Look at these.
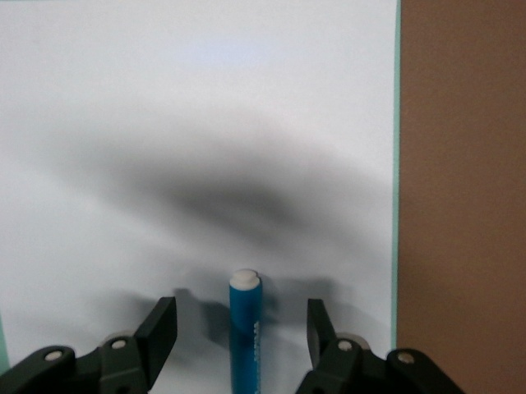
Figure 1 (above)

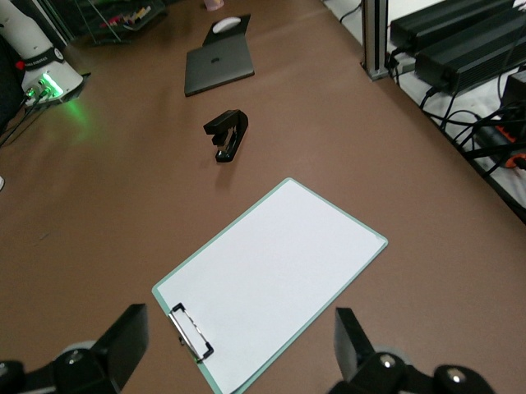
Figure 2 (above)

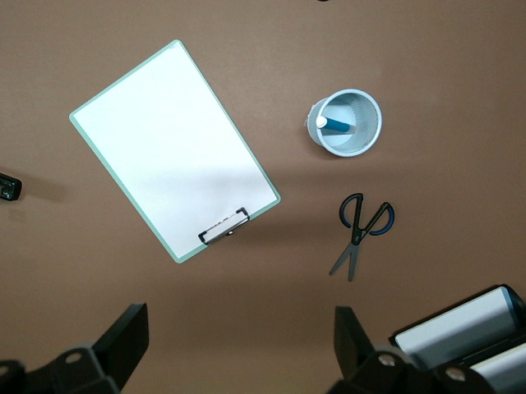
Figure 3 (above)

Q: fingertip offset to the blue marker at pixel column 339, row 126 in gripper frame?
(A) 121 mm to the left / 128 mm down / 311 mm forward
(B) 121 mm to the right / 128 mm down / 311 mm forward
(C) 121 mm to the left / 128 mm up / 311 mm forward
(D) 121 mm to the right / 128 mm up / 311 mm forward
(D)

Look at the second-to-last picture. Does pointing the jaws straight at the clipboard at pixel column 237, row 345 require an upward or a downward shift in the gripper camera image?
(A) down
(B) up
(A)

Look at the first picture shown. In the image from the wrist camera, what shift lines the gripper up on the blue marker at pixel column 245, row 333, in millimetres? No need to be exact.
1 mm to the right / 6 mm down.

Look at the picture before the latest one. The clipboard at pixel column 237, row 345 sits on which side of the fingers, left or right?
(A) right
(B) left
(B)

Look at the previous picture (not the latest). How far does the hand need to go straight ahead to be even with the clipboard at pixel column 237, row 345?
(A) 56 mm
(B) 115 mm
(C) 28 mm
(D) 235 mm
(D)

